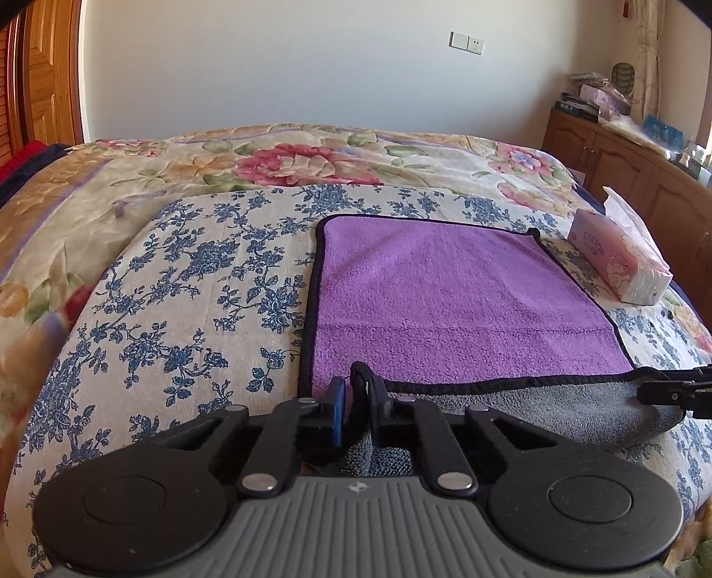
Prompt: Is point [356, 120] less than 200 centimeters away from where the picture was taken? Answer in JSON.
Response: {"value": true}

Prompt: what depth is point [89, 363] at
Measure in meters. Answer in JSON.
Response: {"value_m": 0.164}

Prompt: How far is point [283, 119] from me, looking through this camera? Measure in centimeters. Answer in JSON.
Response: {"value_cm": 126.6}

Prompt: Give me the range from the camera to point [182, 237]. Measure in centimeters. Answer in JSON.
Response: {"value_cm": 29.2}

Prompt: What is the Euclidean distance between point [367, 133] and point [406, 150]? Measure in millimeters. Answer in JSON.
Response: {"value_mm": 113}

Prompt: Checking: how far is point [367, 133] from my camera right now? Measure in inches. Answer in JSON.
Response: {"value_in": 27.5}

